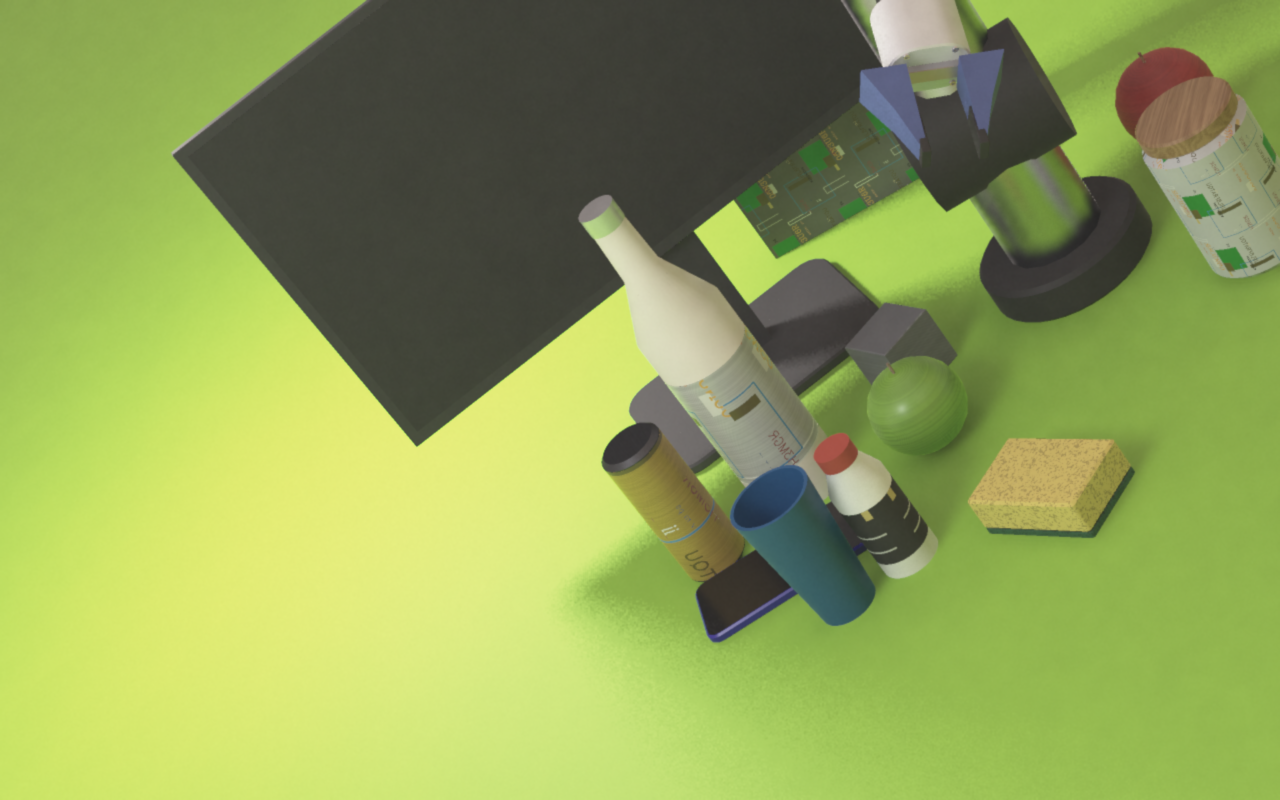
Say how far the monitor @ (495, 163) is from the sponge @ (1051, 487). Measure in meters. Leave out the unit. 0.56
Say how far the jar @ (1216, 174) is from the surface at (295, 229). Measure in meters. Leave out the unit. 0.72
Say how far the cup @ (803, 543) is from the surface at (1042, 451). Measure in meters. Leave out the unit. 0.18
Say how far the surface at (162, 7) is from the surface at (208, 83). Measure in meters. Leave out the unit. 0.42
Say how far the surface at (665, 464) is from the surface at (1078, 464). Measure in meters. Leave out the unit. 0.34
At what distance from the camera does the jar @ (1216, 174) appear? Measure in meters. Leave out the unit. 2.11
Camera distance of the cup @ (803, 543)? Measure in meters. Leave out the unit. 2.09
